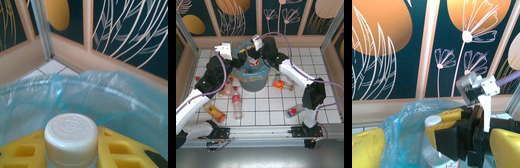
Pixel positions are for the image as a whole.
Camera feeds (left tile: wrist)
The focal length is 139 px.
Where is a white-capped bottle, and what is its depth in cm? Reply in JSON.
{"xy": [71, 134], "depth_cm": 7.7}
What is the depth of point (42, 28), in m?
0.647
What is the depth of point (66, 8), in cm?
49.9
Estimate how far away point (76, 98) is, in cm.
15.6
